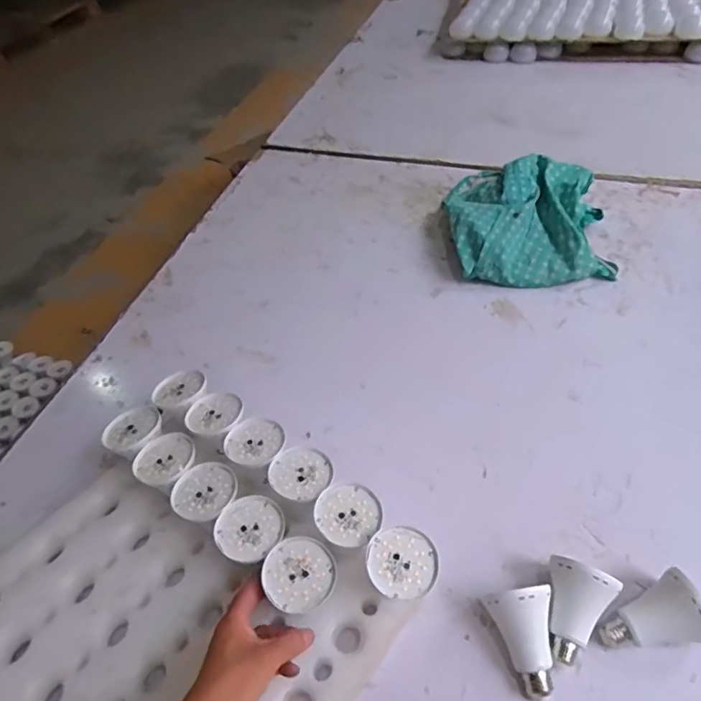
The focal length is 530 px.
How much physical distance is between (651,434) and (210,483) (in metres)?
0.52

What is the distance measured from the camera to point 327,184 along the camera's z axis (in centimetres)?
104.1

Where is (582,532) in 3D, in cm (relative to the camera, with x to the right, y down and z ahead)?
(24.9, 19.6, 57.0)

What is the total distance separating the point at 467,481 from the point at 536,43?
1176 millimetres

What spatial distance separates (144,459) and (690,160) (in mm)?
1157

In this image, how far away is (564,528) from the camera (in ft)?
1.89

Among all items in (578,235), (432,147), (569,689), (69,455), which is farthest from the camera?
(432,147)

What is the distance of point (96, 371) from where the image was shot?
78.0 cm

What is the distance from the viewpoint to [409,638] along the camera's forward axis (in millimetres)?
512

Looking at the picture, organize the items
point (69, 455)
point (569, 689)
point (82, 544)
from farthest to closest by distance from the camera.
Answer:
point (69, 455) > point (82, 544) > point (569, 689)

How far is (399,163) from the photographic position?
108.4cm

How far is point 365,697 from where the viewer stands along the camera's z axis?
1.591 feet

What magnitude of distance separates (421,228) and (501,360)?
0.32 metres

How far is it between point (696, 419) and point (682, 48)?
1060 millimetres

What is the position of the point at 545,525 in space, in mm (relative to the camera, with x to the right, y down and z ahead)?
(213, 191, 580)

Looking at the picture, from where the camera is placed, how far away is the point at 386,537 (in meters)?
0.49

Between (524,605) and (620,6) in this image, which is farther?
(620,6)

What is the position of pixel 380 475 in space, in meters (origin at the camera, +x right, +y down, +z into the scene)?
(0.035, 0.148, 0.630)

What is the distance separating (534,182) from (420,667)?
0.73 meters

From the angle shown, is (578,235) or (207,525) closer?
(207,525)

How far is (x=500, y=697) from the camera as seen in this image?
47.7 cm

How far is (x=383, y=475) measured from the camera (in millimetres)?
630
